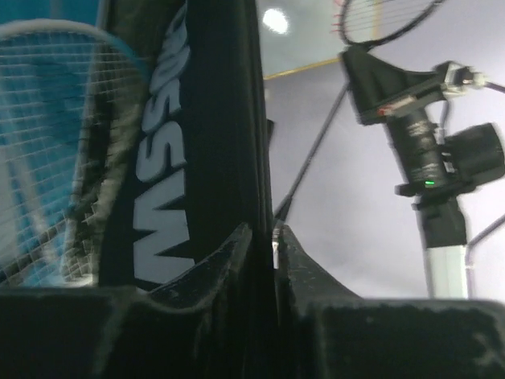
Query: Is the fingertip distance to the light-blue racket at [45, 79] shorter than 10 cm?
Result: No.
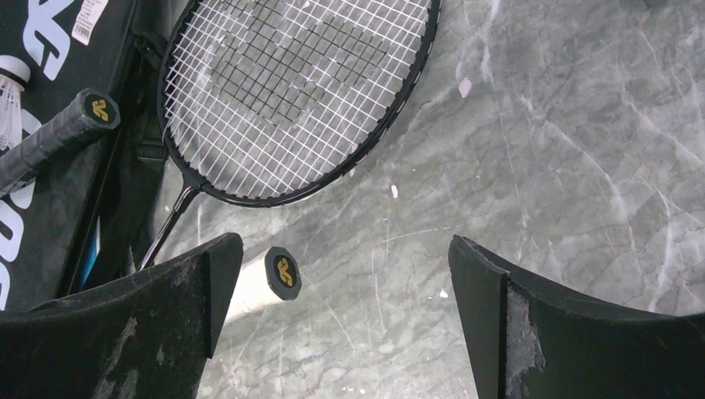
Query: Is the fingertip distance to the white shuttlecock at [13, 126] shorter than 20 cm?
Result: No.
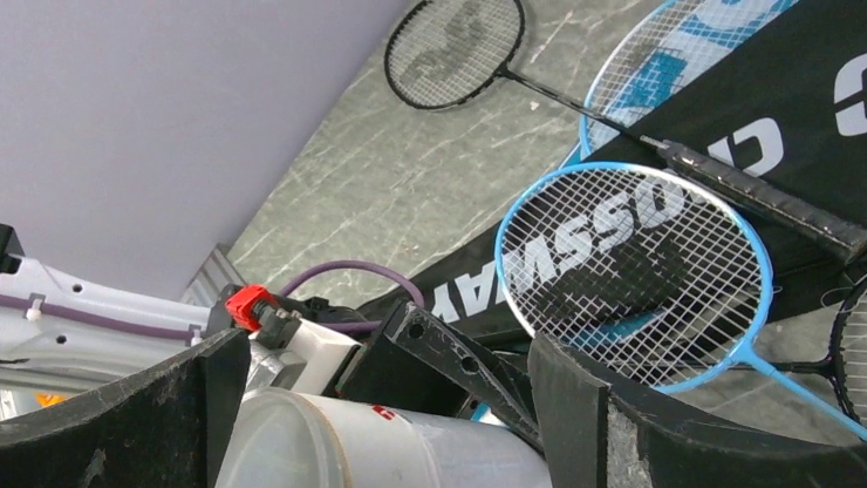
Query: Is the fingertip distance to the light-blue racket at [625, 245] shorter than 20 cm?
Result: No.
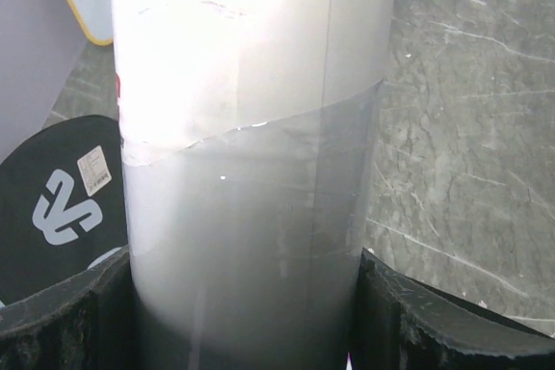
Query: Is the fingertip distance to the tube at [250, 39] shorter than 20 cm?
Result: Yes.
